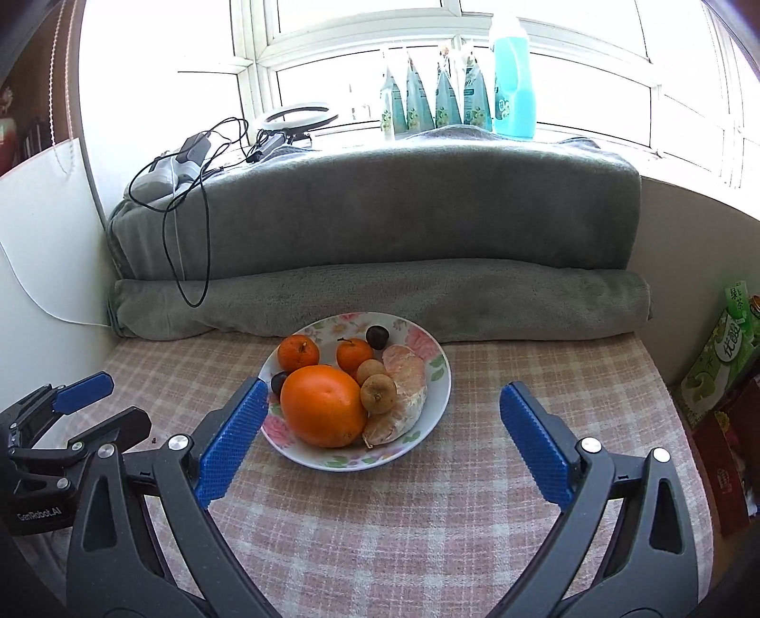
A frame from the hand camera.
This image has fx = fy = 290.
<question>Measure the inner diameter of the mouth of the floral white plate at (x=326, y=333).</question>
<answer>7 in</answer>
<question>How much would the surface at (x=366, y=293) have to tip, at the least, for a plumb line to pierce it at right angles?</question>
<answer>63 deg</answer>
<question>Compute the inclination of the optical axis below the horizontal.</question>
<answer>38 deg</answer>
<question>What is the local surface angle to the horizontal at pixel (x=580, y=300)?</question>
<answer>37 deg</answer>
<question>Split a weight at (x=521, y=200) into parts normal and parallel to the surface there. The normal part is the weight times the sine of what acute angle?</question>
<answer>3 deg</answer>
